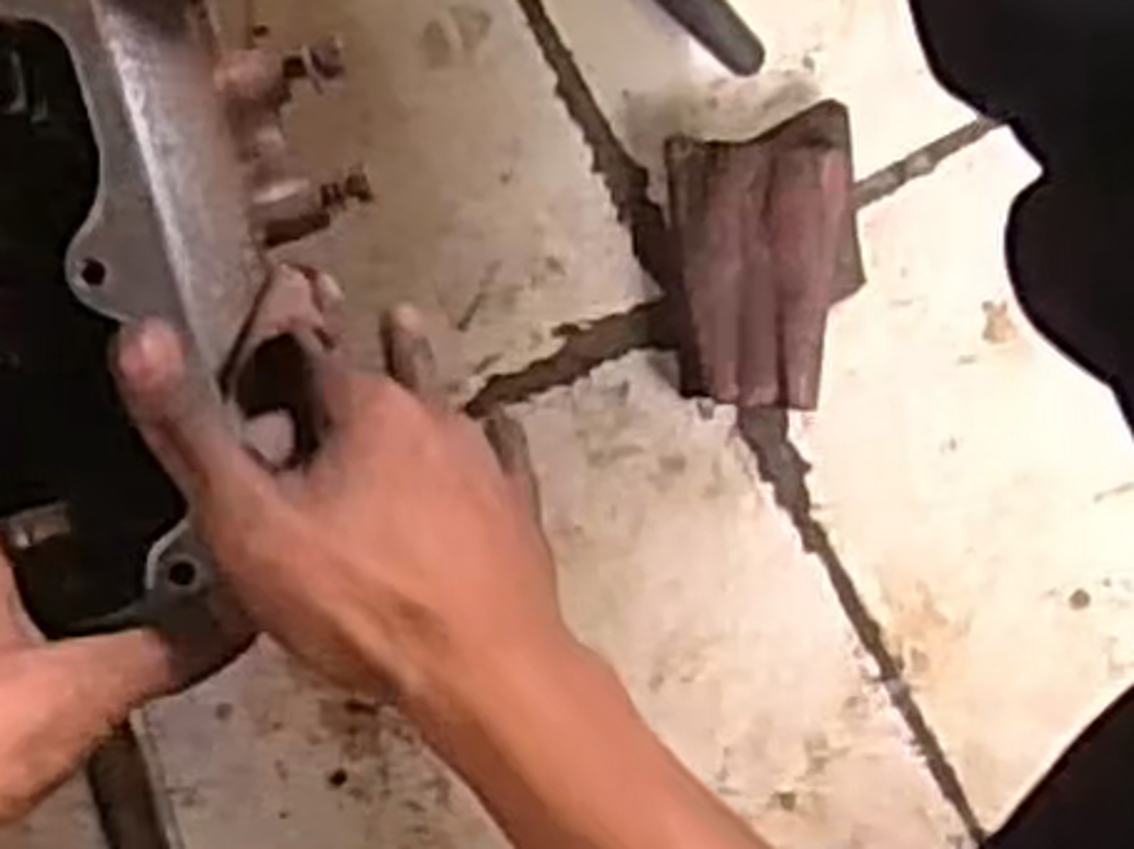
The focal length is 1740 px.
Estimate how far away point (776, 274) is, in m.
0.67
